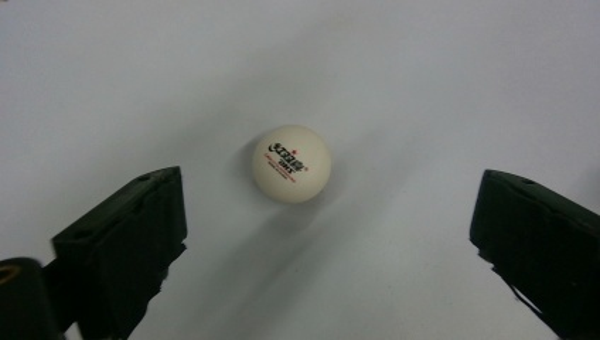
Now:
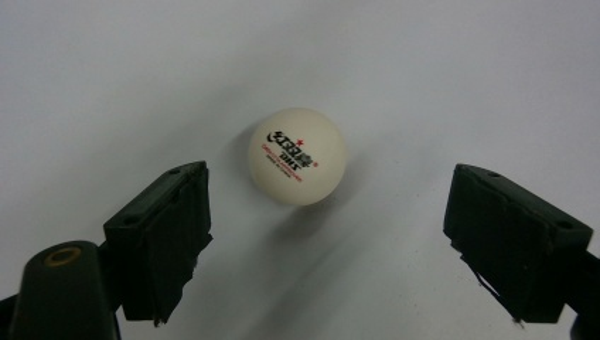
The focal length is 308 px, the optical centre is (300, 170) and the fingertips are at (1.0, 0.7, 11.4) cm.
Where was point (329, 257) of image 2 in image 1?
[315, 249]
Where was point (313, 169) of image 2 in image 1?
[304, 172]
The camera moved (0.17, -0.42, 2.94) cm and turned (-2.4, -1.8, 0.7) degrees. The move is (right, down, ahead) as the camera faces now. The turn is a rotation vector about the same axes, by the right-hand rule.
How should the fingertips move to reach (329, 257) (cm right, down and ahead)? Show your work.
Match in image 1: (315, 249)
Lens distortion: small
Without the rotation = (315, 249) rotated by (2.4, 1.8, -0.7) degrees = (325, 235)
Shift in y = 235 − 257 = -22 px
Pixels from centre = 235 − 170 = 65 px
Depth = (focal length × move down − pixels from centre × move ahead) ÷ shift = (308 × (-0.42) − 65 × 2.94) ÷ (-22) = (-129.36 − 191.1) ÷ (-22) = -320.46 ÷ (-22) = 14.6 cm
Right of the camera = (x − centre x) × depth ÷ focal length = (329 − 300) × 14.6 ÷ 308 = 1.4 cm
Down from the camera = (y − centre y) × depth ÷ focal length = (257 − 170) × 14.6 ÷ 308 = 4.1 cm
From the fingertips = (right, down, depth) − fingertips = (1.4, 4.1, 14.6) − (1.0, 0.7, 11.4) = (0.4, 3.4, 3.2) cm
Between the fingers? no
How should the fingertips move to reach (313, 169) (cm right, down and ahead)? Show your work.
Match in image 1: (304, 172)
Lens distortion: small, but there's too little parallax to triangulate reliably
Depth ≈ 10.7 cm
Right of the camera = (x − centre x) × depth ÷ focal length = (313 − 300) × 10.7 ÷ 308 = 0.5 cm
Down from the camera = (y − centre y) × depth ÷ focal length = (169 − 170) × 10.7 ÷ 308 = 0.0 cm
From the fingertips = (right, down, depth) − fingertips = (0.5, 0.0, 10.7) − (1.0, 0.7, 11.4) = (-0.5, -0.7, -0.7) cm
Between the fingers? yes
